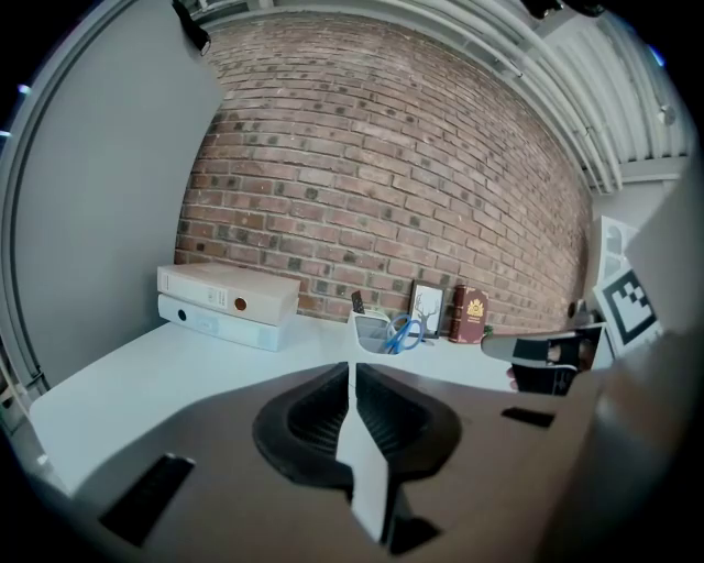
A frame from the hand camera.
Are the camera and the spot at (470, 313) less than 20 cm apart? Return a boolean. False
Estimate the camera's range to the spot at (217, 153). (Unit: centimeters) In this image, the depth of the spot at (217, 153) is roughly 42.4 cm.
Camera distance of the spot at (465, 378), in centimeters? The spot at (465, 378) lies at roughly 34.5 cm from the camera.
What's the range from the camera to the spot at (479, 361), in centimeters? The range from the camera to the spot at (479, 361) is 44.5 cm.
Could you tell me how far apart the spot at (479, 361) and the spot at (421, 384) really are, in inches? The segment joining the spot at (479, 361) and the spot at (421, 384) has a length of 22.9 in.
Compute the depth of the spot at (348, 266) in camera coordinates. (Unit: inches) From where the picture was taken, the spot at (348, 266) is about 21.8 in away.
